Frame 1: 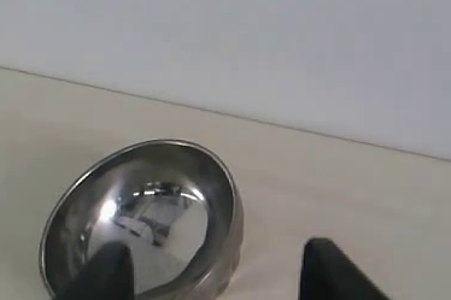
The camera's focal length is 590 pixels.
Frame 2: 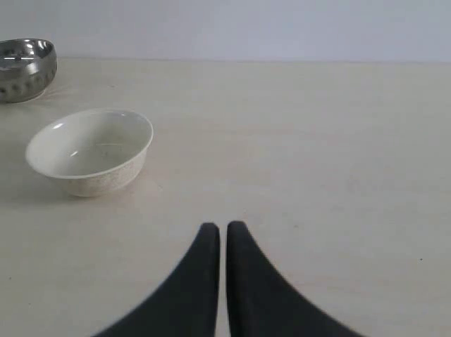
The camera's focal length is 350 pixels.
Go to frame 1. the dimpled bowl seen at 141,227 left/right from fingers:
Left by 0.049 m.
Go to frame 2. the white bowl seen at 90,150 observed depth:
0.433 m.
